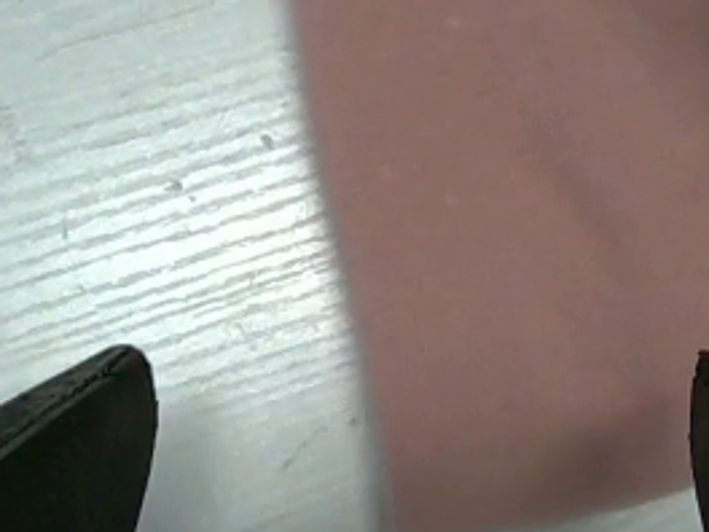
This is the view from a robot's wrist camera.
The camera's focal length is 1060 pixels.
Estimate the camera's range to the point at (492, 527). 19.1 centimeters
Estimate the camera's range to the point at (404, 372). 19.1 centimeters
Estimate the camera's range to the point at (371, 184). 19.3 centimeters
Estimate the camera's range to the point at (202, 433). 19.4 centimeters
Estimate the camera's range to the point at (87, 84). 20.1 centimeters
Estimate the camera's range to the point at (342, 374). 19.7 centimeters
